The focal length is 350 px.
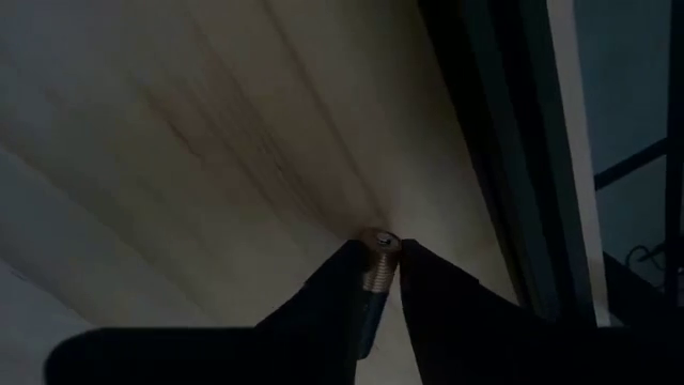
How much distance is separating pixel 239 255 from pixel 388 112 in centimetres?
6.6

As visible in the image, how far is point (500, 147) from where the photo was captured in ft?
0.319

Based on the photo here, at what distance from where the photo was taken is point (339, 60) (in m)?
0.094

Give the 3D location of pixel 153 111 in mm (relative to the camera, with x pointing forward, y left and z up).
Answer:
(89, 50, 22)

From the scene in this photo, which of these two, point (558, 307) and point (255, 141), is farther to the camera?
point (558, 307)

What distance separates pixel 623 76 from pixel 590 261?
1.240m

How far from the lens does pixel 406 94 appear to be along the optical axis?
102mm

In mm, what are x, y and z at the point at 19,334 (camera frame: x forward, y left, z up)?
(109, 103, -44)

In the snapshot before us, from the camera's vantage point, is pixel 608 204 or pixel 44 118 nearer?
pixel 44 118

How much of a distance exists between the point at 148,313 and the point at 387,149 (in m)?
0.097

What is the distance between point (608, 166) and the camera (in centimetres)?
121.1

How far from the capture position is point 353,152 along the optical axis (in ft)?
0.350

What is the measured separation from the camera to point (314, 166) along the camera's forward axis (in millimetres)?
106

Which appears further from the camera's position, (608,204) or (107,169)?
(608,204)

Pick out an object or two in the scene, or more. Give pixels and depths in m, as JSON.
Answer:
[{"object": "battery", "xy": [374, 257], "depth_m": 0.115}]

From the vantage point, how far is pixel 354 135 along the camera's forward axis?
0.343ft

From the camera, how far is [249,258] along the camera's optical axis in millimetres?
115

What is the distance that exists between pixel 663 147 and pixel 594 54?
1.773 feet
